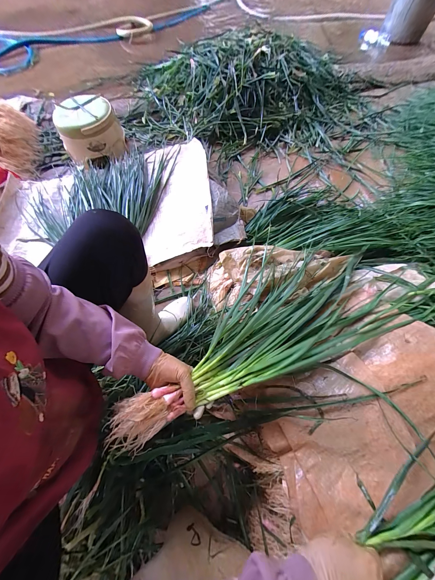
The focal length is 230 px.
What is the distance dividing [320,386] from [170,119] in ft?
4.566

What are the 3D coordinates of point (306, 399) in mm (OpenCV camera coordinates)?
(185, 230, 473)

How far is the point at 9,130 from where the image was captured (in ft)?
3.391

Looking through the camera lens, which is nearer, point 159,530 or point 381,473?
point 381,473

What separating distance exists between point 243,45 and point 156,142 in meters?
0.643

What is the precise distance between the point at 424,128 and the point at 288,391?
155.8 cm

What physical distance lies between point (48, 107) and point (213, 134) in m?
0.933

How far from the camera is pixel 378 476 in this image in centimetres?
42.5

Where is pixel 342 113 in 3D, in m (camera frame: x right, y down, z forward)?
(0.726, -1.025, 1.309)

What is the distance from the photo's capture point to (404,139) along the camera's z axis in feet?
3.992

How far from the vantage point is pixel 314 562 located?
28.9 centimetres

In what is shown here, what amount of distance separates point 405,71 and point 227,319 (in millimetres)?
2349

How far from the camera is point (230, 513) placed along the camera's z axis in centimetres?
55.2

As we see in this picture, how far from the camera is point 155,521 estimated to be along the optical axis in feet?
1.766

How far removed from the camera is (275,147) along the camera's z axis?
1.140 metres

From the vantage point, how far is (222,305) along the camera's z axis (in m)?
0.723

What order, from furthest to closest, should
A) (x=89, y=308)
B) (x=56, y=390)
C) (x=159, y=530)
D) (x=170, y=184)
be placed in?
(x=170, y=184)
(x=159, y=530)
(x=89, y=308)
(x=56, y=390)

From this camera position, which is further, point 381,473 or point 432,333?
point 432,333

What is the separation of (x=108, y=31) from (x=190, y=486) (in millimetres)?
2926

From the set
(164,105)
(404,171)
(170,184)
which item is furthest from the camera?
(164,105)

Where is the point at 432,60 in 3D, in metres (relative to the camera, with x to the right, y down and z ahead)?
(1.521, -1.620, 1.598)

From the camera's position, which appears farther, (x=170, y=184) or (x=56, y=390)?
(x=170, y=184)

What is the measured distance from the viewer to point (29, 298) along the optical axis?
295mm
